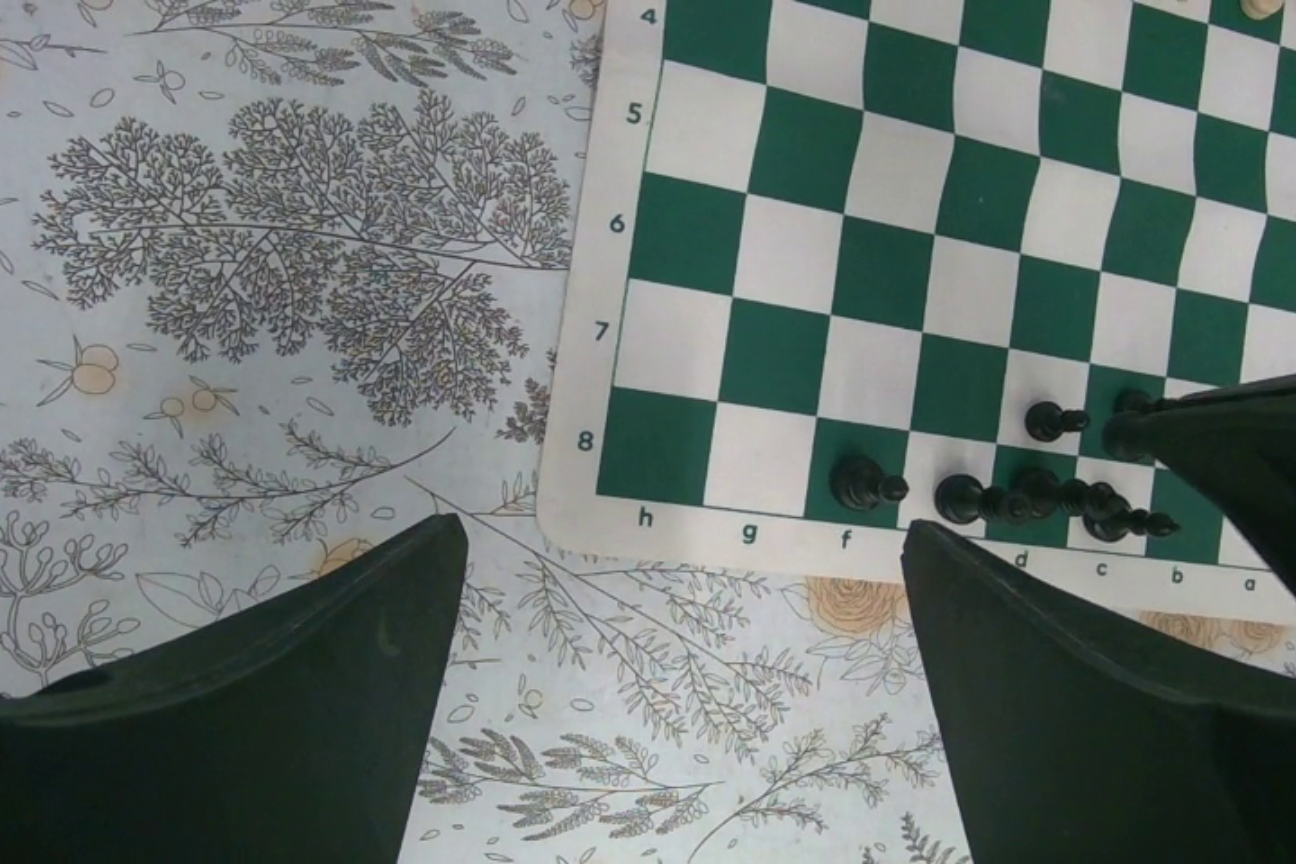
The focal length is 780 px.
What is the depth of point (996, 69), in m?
0.294
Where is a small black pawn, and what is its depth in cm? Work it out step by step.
Pixel: (1052, 422)
Endpoints: (1025, 422), (1088, 422)
Size in pixels = 1088 − 1025 = 63 px
Actual size ≈ 2.3 cm
Distance = focal length × actual size / size in pixels = 780 × 2.3 / 63 = 28.5 cm
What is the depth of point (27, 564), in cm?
22.5
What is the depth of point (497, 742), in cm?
25.6
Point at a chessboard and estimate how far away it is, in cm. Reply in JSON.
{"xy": [951, 211], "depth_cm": 29.0}
